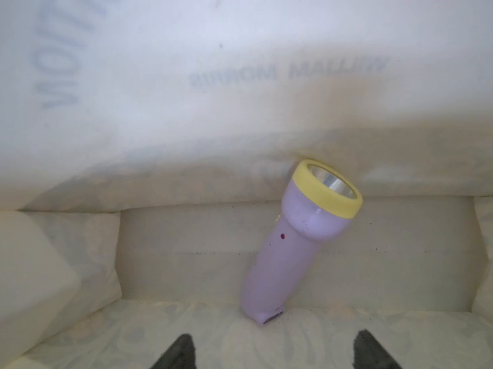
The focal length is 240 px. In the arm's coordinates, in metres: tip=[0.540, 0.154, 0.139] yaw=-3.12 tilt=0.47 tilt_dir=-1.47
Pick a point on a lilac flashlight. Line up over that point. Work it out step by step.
Lilac flashlight: at (288, 250)
Spot straight below the gripper: (279, 287)
Error right in the picture: about 0.007 m
Error up in the picture: about 0.026 m
Picture right, in the arm's axes = (cos(yaw), sin(yaw)) = (cos(-3.12), sin(-3.12)) = (-1.000, -0.022)
Picture up, in the arm's axes = (-sin(yaw), cos(yaw)) = (0.022, -1.000)
Move = error right * picture right + error up * picture up = 0.007 * (-1.000, -0.022) + 0.026 * (0.022, -1.000) = (-0.006, -0.026) m
New position = tip + move = (0.540, 0.154) + (-0.006, -0.026) = (0.534, 0.128) m
Distance to move = sqrt((-0.006)^2 + (-0.026)^2) = 0.027 m
Lined up already (within 0.02 m)? 0.027 >= 0.02, so no
